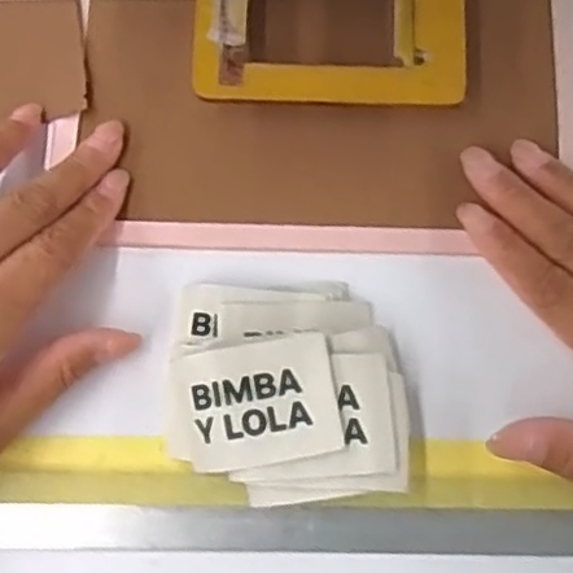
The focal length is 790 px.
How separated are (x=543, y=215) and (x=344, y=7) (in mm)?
122

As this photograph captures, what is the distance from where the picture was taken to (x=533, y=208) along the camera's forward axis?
0.964 ft

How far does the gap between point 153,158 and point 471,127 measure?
12.8 centimetres

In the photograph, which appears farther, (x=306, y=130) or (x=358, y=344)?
(x=306, y=130)

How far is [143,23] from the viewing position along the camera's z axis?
32.9 centimetres

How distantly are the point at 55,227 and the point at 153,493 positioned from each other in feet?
0.34

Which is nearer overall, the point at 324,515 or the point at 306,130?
the point at 324,515

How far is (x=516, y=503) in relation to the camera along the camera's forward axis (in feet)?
0.93

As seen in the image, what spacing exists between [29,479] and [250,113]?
163mm

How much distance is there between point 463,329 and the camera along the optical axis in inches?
11.78

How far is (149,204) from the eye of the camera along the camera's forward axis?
0.31 metres

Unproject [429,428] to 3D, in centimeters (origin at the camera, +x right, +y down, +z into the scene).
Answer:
(5.3, 5.2, 29.2)

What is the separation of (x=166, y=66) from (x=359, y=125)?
8.3 centimetres

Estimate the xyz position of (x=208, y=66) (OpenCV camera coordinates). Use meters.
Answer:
(-0.030, -0.085, 0.303)

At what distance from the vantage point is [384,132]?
0.32 meters

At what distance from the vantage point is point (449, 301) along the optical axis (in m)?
0.30

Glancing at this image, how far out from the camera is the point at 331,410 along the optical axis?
10.64 inches

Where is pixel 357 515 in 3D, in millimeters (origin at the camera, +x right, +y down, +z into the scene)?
(25, 82, 284)

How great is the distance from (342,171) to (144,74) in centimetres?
9.1

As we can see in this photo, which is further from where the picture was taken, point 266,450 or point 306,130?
point 306,130

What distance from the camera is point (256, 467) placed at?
26.8 centimetres
